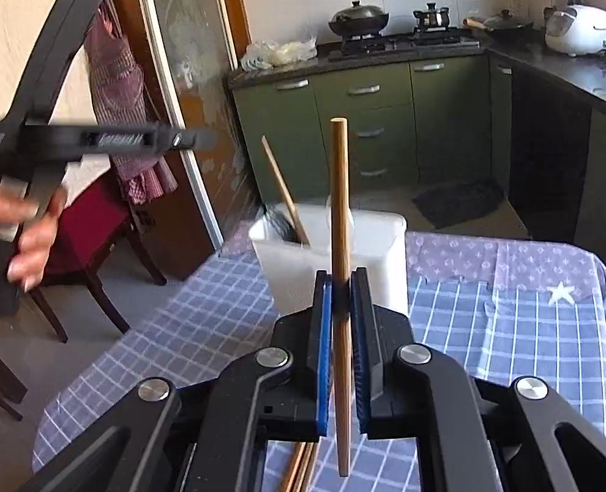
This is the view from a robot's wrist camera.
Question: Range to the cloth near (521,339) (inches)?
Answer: 14.3

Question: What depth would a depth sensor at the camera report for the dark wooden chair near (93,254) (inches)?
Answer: 52.9

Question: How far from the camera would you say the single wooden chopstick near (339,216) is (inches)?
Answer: 4.6

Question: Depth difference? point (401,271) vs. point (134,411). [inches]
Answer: 10.7

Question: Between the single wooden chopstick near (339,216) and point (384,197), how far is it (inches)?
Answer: 78.4

